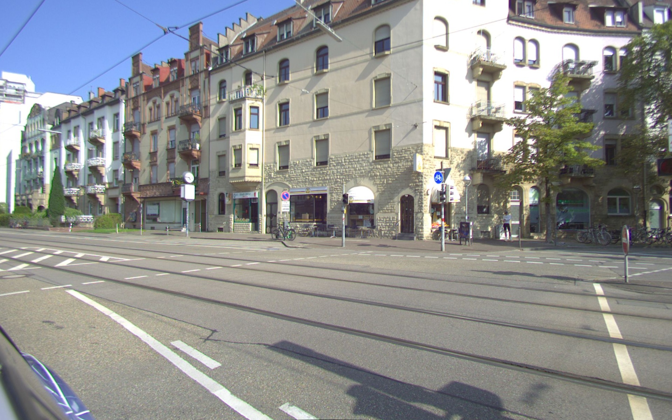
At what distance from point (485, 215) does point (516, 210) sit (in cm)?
344

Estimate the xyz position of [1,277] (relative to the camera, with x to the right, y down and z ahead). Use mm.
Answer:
(-8291, 1671, 8798)

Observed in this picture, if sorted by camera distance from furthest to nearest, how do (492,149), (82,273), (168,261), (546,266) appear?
(492,149)
(168,261)
(546,266)
(82,273)

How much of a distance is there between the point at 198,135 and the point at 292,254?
27.3 m

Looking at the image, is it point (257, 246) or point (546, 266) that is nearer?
point (546, 266)

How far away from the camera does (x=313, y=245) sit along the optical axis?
20.2 metres

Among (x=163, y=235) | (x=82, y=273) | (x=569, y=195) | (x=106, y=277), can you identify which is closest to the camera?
(x=106, y=277)

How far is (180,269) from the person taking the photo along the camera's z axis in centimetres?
1006

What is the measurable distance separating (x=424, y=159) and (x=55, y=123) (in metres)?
62.2

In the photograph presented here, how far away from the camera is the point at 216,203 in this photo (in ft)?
107

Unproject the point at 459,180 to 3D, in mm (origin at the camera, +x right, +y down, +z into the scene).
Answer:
(8388, -1837, 22872)

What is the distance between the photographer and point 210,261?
481 inches

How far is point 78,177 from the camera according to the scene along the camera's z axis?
49484mm

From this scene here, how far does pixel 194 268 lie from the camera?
402 inches

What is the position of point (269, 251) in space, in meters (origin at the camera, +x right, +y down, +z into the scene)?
(-3.09, 2.08, 17.58)

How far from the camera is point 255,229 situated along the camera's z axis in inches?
1201

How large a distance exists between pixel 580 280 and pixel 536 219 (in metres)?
19.3

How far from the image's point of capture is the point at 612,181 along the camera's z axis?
2579cm

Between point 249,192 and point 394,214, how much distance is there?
1356 cm

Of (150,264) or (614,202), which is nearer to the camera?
(150,264)

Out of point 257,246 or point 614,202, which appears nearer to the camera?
point 257,246

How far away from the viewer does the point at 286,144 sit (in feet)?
91.8

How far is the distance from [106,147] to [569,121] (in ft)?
163
